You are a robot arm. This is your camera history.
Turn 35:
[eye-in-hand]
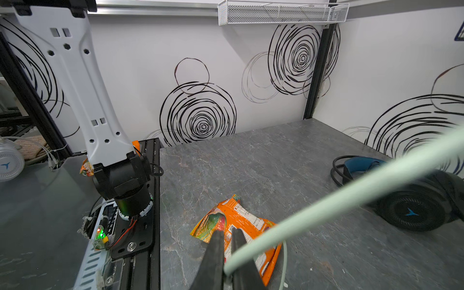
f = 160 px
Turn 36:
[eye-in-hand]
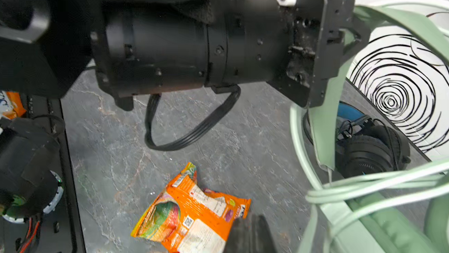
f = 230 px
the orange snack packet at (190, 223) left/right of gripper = left
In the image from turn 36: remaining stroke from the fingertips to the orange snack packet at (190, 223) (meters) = 0.158
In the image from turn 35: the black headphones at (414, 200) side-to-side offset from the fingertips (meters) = right 0.342
